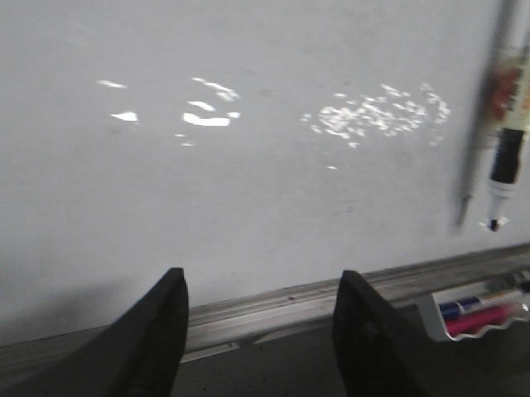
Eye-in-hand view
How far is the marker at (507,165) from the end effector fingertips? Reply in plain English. It measures 175 mm.
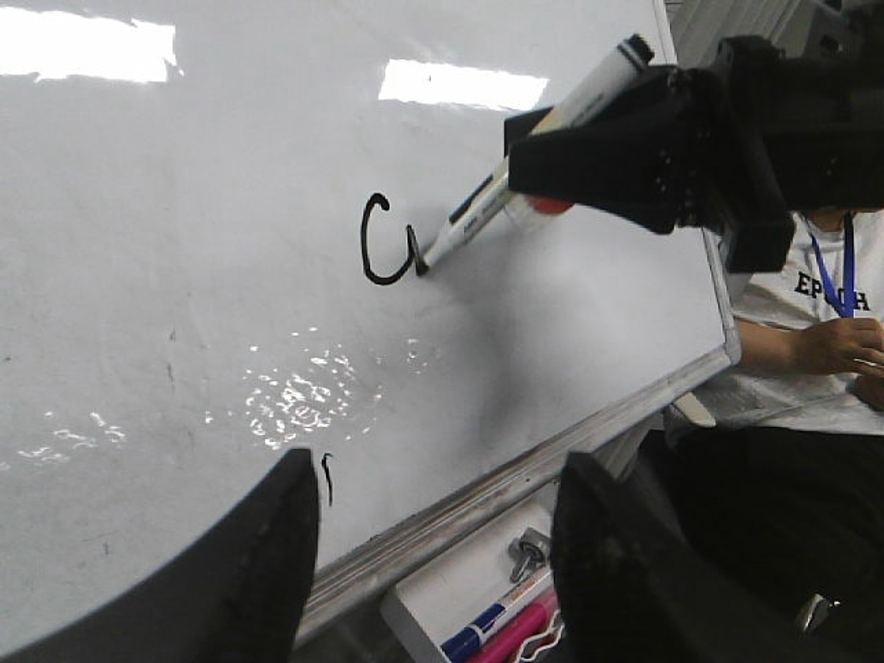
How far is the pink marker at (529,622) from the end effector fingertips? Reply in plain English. It measures 414 mm.
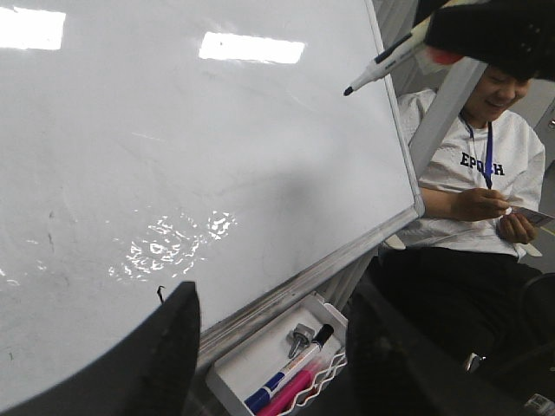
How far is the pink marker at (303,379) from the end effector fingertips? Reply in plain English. It measures 419 mm.
